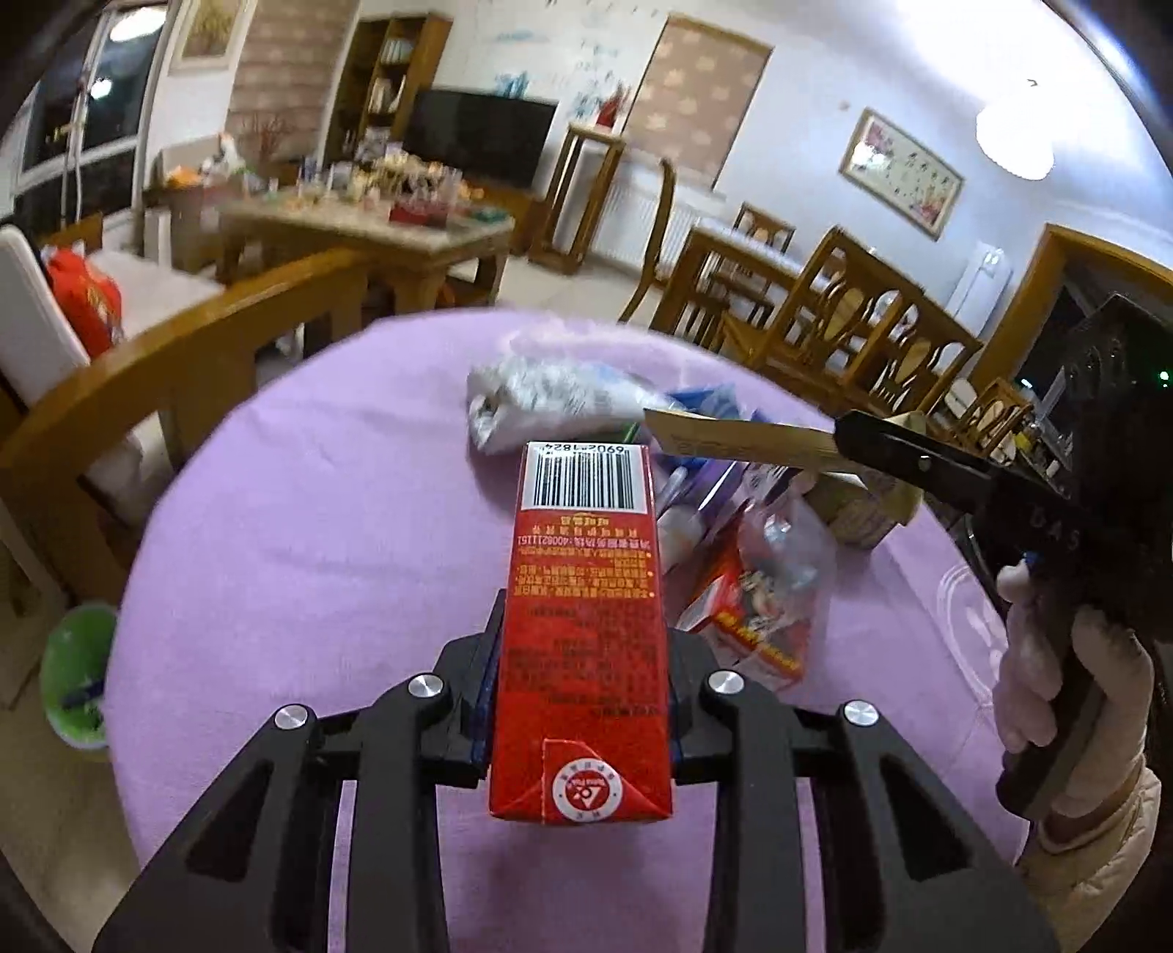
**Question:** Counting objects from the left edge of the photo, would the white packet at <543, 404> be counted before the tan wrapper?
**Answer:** yes

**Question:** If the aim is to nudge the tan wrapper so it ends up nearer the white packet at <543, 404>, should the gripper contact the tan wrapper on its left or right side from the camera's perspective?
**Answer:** right

